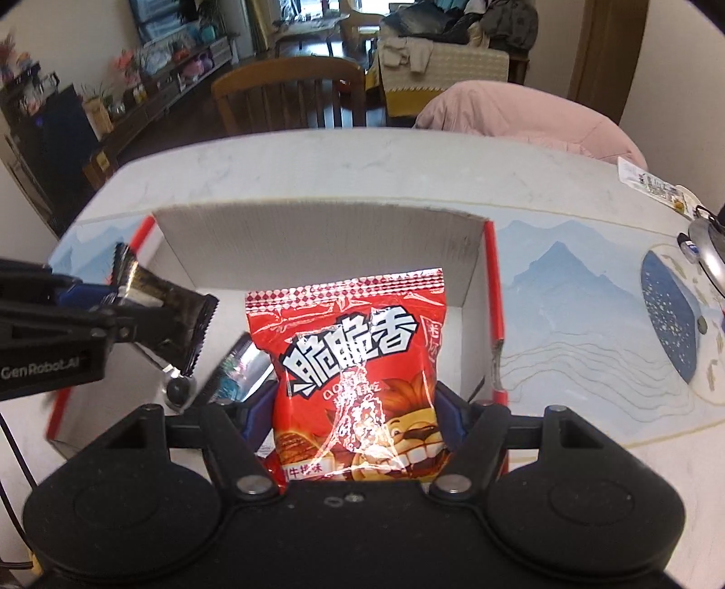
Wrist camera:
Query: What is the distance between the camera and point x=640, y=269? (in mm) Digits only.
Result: 311
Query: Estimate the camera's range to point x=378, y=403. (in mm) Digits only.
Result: 124
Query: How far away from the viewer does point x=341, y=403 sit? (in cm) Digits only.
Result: 12.5
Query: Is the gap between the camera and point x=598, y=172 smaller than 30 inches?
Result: Yes
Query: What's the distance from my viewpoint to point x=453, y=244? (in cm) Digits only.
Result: 24.0
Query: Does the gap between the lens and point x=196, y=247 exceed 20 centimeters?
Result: Yes
